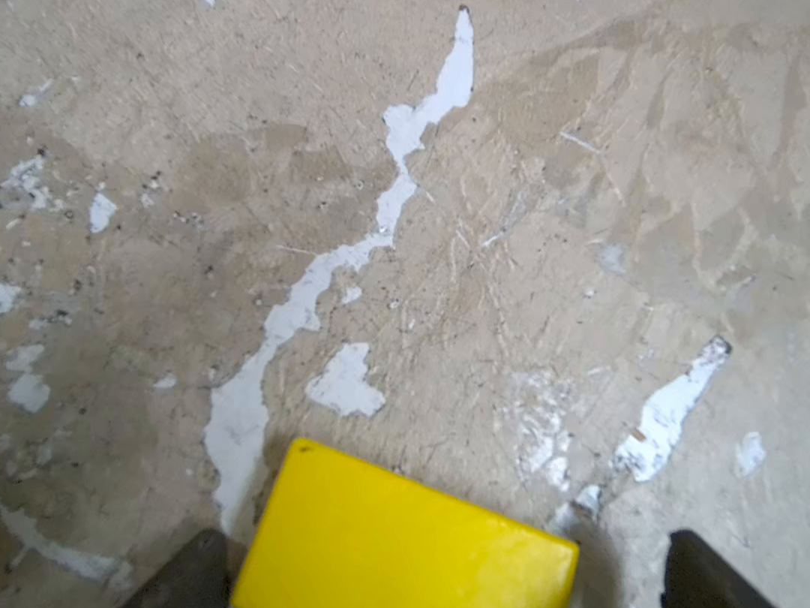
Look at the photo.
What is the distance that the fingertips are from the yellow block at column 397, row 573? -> around 0.8 centimeters
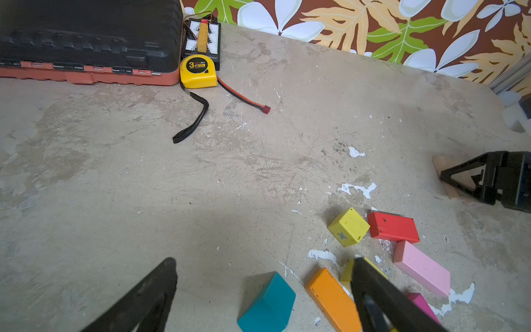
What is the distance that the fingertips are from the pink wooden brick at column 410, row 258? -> around 23.3 centimeters
